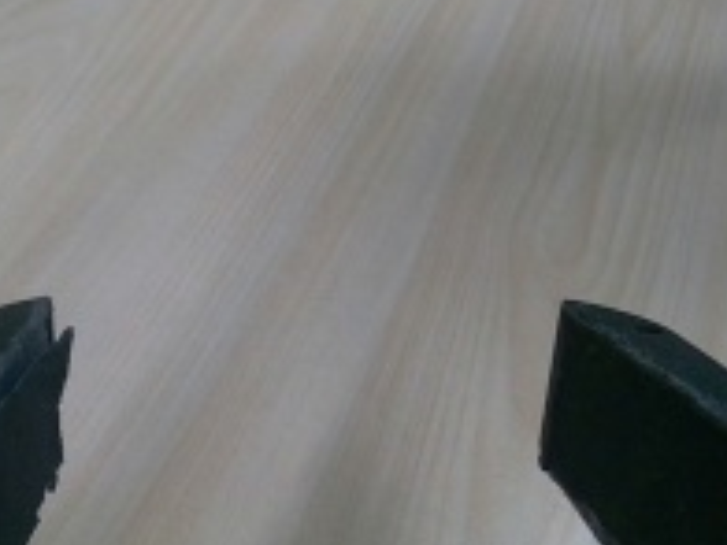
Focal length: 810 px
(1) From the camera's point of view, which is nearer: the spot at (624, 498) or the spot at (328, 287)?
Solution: The spot at (624, 498)
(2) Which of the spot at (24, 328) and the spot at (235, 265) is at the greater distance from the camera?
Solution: The spot at (235, 265)
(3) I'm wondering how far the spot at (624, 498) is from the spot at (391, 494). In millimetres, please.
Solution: Roughly 78 mm
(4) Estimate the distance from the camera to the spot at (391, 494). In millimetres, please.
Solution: Roughly 163 mm
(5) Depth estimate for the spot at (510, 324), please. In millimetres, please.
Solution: Roughly 199 mm
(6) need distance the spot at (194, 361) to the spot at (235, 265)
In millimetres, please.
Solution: Roughly 30 mm
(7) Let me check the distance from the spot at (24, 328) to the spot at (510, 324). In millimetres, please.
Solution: Roughly 134 mm
